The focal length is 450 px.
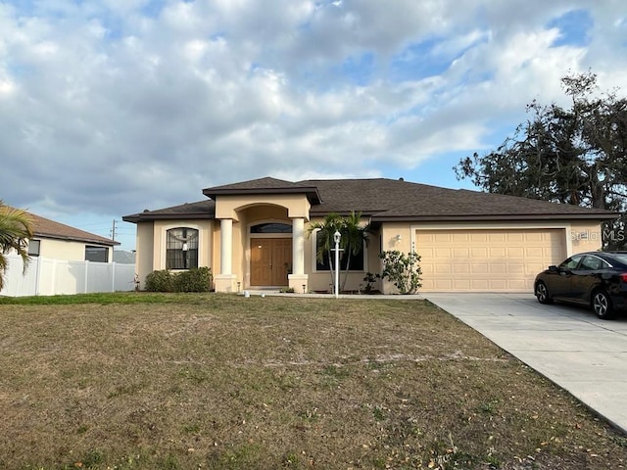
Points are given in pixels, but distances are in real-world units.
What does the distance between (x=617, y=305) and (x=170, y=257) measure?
14.0 metres

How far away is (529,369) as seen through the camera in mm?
5426

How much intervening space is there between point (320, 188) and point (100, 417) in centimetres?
1700

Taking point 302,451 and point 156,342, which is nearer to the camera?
point 302,451

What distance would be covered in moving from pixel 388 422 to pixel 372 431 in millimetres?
232

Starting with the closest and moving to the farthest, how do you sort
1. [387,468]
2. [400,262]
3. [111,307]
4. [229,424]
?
[387,468]
[229,424]
[111,307]
[400,262]

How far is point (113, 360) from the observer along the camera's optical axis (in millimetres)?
5707

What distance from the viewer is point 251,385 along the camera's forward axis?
486 centimetres

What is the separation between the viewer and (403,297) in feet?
43.4

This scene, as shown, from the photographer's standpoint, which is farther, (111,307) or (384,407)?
(111,307)

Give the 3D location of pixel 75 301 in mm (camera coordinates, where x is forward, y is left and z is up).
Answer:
(11438, 6064, -1688)

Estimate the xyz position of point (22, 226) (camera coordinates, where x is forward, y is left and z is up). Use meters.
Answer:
(11.38, 7.40, 0.21)

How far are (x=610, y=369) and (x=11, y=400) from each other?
6.71 meters

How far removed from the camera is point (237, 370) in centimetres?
533

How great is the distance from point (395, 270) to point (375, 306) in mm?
4090

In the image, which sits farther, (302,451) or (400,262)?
(400,262)

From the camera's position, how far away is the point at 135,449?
3535mm

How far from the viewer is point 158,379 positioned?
505cm

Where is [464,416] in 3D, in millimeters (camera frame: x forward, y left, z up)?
(4078, -1377, -1654)

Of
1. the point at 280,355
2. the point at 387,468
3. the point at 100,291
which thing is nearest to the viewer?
the point at 387,468

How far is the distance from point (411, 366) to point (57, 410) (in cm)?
384

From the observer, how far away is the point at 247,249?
1770 cm

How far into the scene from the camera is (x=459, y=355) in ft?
19.7
